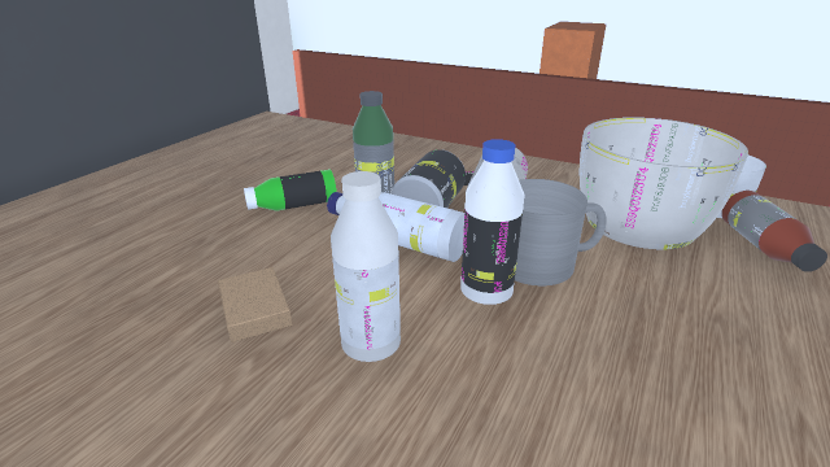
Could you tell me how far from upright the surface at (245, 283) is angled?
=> about 90°
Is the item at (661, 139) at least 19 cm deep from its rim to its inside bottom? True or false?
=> false
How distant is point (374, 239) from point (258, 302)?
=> about 17 cm
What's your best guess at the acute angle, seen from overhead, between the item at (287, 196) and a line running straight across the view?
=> about 22°
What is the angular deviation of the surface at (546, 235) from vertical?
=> about 0°
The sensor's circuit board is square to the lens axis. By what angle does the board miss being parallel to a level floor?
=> about 60°
